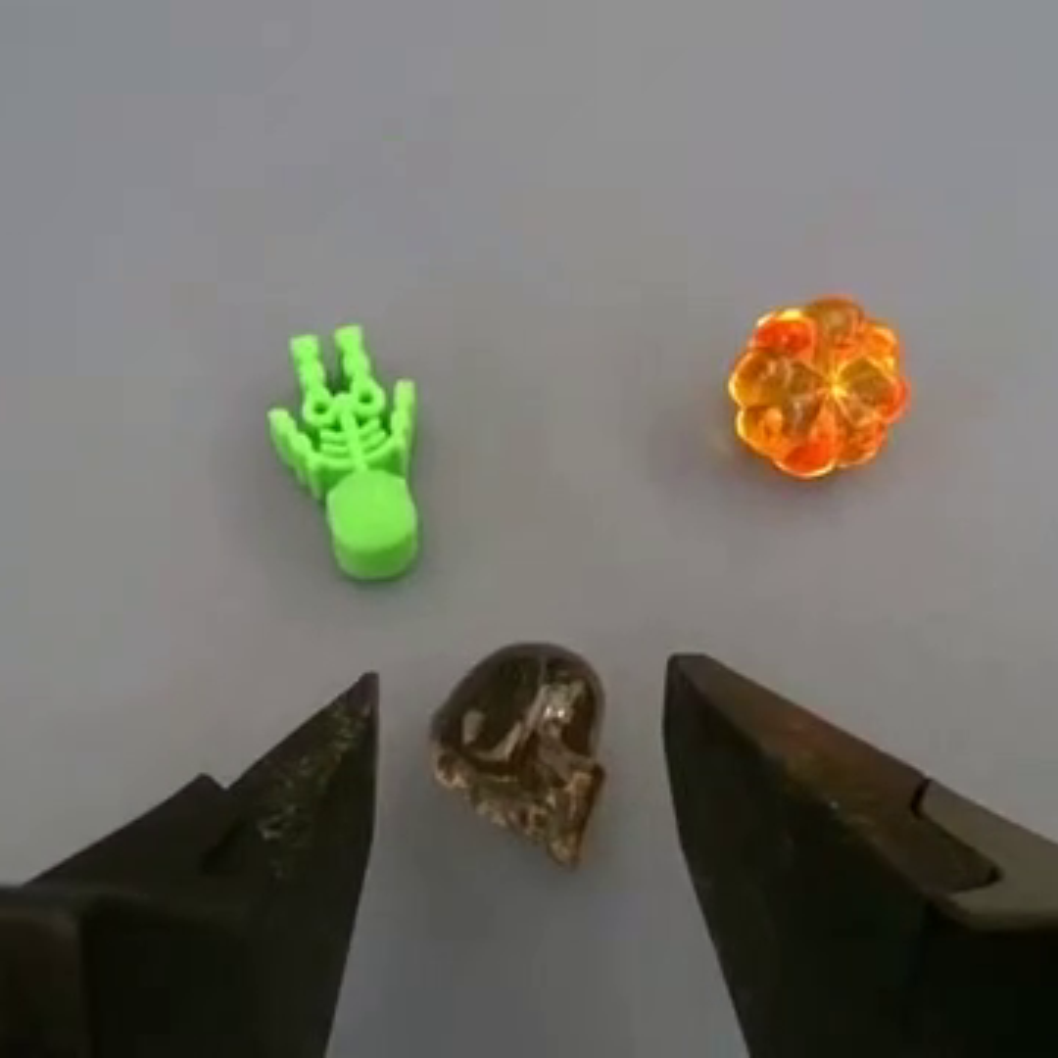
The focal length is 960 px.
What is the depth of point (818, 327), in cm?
12.5
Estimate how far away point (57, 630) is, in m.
0.125
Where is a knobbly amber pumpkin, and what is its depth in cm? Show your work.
Pixel: (818, 383)
Edge pixels: (768, 461), (866, 314)
Span in pixels = sqrt((866 - 768)**2 + (461 - 314)**2) = 177 px
Real span ~ 2.3 cm
Depth = focal length * real span / span in pixels = 960 * 2.3 / 177 = 12.5 cm
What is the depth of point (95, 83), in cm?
16.5
